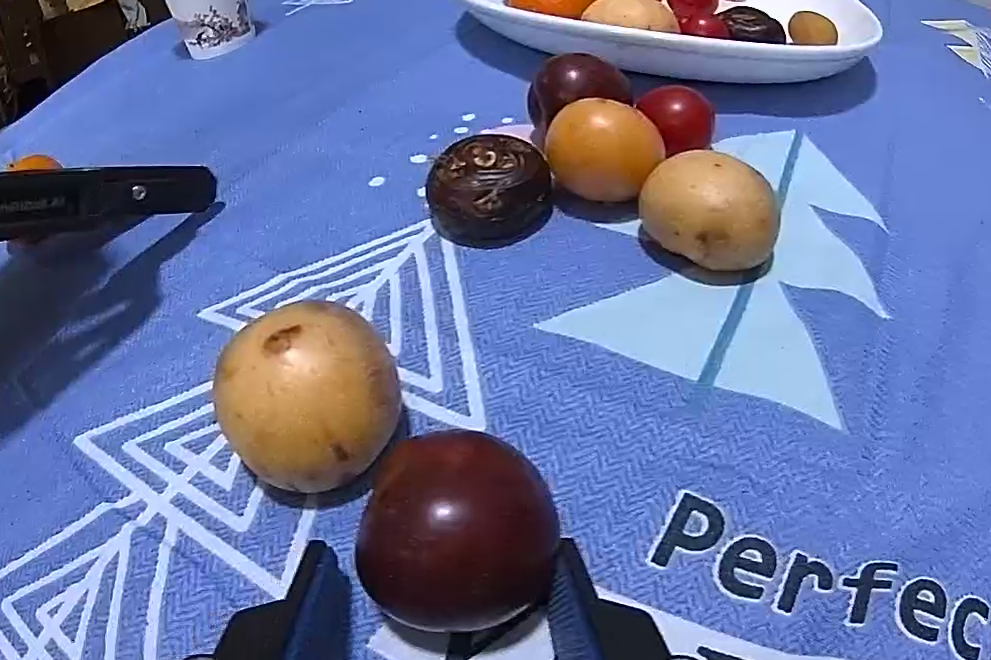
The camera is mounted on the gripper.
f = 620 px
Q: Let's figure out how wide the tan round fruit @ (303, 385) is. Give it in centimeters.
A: It measures about 4.2 centimeters.
